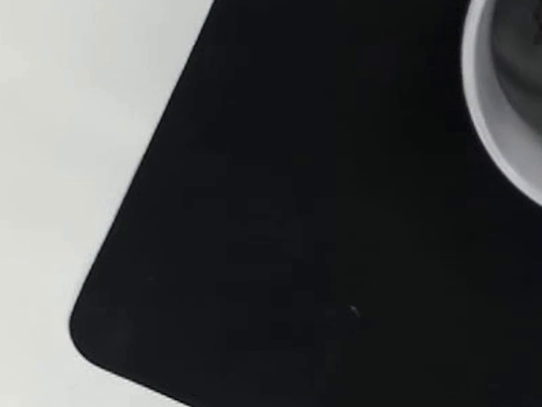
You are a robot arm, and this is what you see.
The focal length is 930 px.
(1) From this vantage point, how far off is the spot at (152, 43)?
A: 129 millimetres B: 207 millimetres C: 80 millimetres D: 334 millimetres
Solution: D: 334 millimetres
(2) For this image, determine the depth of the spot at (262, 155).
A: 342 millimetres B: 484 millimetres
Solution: A: 342 millimetres
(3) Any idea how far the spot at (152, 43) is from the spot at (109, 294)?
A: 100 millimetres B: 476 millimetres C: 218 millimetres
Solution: A: 100 millimetres
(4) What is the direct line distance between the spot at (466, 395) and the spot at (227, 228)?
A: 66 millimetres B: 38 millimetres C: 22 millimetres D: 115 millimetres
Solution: D: 115 millimetres
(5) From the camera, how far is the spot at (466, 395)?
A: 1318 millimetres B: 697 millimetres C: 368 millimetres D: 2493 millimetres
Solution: C: 368 millimetres
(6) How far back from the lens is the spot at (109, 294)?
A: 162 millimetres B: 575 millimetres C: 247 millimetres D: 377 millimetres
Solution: D: 377 millimetres
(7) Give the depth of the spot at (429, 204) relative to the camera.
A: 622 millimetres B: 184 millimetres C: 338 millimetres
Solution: C: 338 millimetres
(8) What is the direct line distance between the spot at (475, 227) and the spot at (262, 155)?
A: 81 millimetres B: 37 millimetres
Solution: A: 81 millimetres
